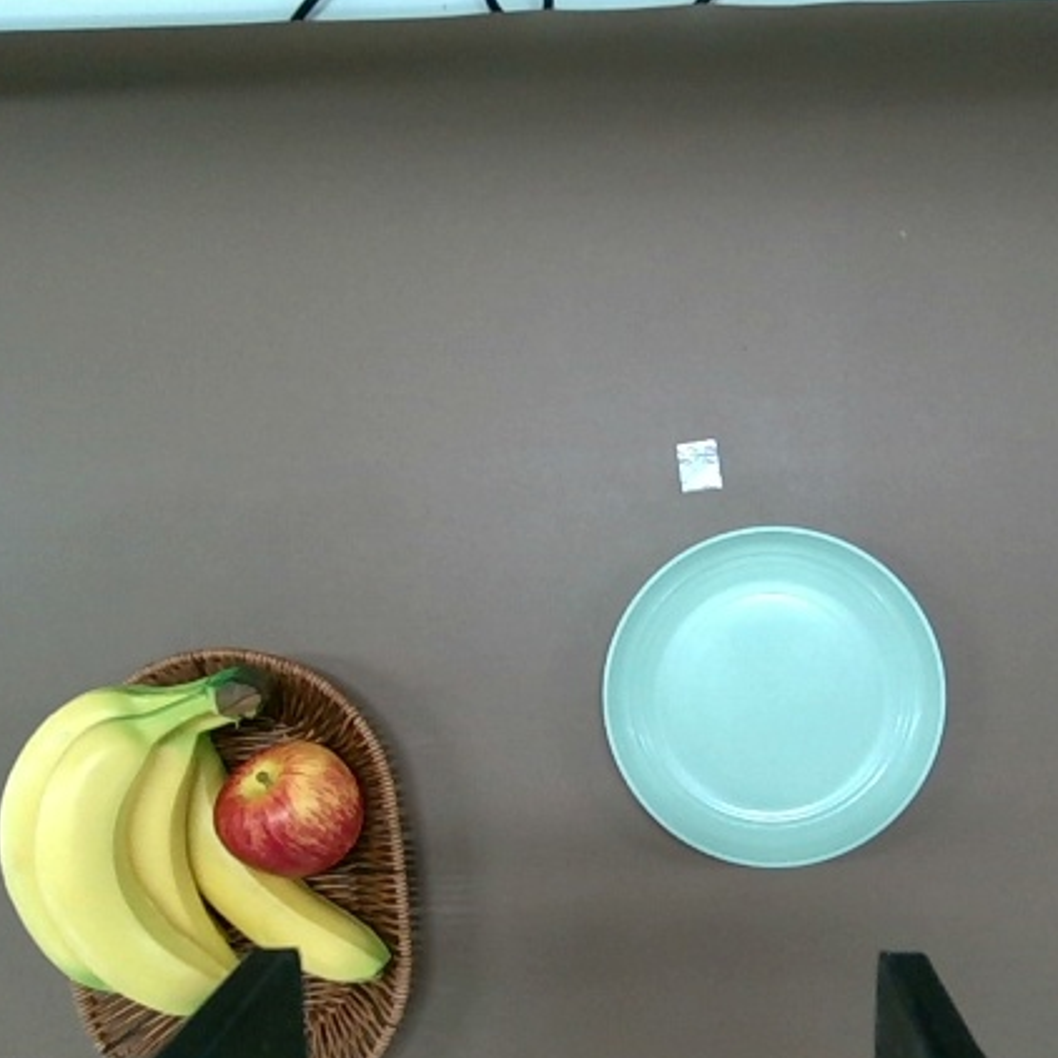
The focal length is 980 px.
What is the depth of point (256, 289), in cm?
59.7
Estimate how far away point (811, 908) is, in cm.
58.4
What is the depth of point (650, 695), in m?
0.57
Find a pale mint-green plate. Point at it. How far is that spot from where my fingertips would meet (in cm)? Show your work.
Where the fingertips would meet: pixel (593, 972), depth ≈ 16.4 cm
Pale mint-green plate: pixel (773, 675), depth ≈ 58.0 cm
Ahead = object depth - fingertip depth = 58.0 - 16.4 = 41.6 cm
Right of the fingertips ≈ 8.1 cm
Down from the fingertips ≈ -2.0 cm
Total distance = sqrt(ahead^2 + right^2 + down^2) = sqrt(41.6^2 + 8.1^2 + (-2.0)^2) = 42.4 cm
